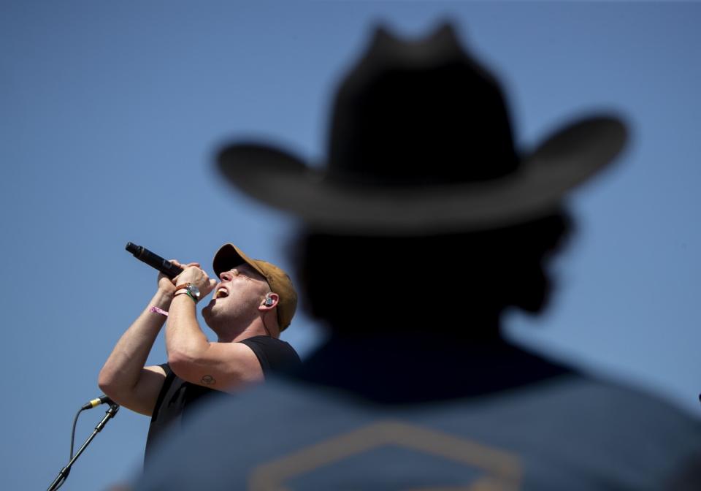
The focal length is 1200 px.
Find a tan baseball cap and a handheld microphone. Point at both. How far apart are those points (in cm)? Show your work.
Tan baseball cap: at (269, 275), depth ≈ 310.5 cm
Handheld microphone: at (154, 260), depth ≈ 318.2 cm
Difference across the image ≈ 31.3 cm
Depth difference = 318.2 - 310.5 = 7.7 cm
Total distance = √(difference across the image² + depth difference²) = √(31.3² + 7.7²) = 32.2 cm
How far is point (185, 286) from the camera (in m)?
3.036
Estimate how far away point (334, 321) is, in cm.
166.6
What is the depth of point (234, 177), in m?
1.743
